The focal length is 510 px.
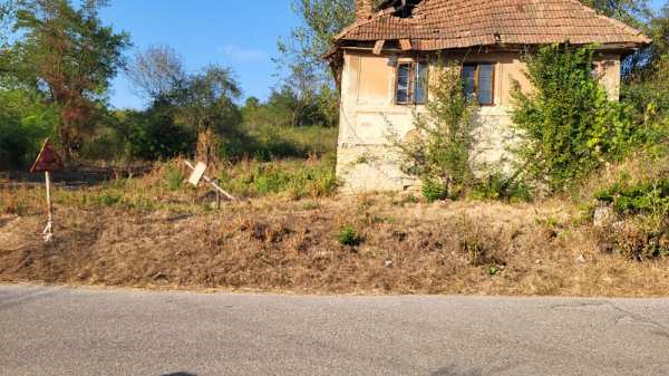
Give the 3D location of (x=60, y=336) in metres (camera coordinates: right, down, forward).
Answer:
(-2.61, 1.41, 4.87)

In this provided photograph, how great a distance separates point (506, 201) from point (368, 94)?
462 cm

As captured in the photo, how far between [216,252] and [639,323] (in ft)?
19.7

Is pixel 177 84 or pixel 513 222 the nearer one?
pixel 513 222

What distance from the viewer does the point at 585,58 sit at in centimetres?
1338

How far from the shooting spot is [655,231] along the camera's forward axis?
837 cm

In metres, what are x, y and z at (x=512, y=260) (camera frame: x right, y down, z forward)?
(2.95, 1.20, 8.49)

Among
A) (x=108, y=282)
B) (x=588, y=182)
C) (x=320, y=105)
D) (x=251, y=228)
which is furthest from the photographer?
(x=320, y=105)

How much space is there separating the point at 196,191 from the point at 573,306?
1087 cm

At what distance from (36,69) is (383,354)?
25.5 metres

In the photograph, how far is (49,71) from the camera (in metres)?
24.5

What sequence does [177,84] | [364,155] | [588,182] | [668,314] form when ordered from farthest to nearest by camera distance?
[177,84], [364,155], [588,182], [668,314]

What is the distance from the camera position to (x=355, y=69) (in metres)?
14.0

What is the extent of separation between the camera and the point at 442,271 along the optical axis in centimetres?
799

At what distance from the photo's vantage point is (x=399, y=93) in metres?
14.1

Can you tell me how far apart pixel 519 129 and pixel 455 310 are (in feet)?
29.7

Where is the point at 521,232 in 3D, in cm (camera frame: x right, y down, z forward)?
(346, 83, 946)

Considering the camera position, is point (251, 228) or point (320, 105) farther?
point (320, 105)

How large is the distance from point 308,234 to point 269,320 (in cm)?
372

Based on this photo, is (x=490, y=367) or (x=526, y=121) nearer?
(x=490, y=367)

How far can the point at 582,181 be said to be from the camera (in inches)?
490

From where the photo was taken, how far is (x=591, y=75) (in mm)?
13516

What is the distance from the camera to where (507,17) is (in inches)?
551
